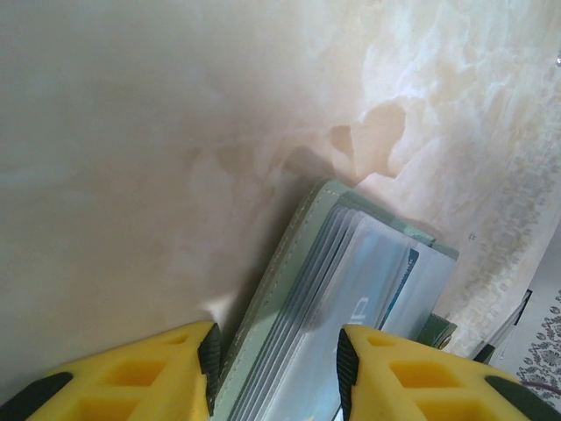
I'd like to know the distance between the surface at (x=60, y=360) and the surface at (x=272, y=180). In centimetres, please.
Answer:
~5.9 cm
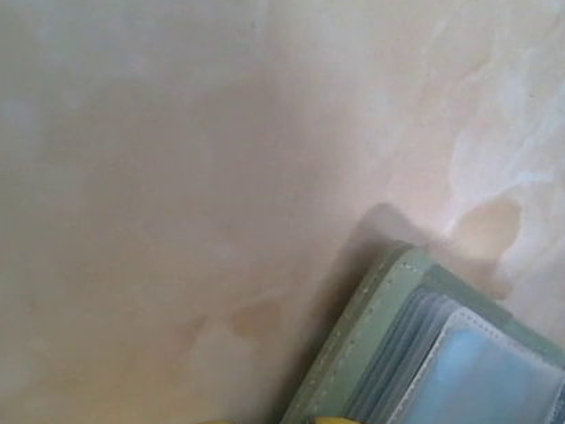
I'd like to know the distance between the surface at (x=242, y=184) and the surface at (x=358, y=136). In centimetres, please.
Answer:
~2.1 cm
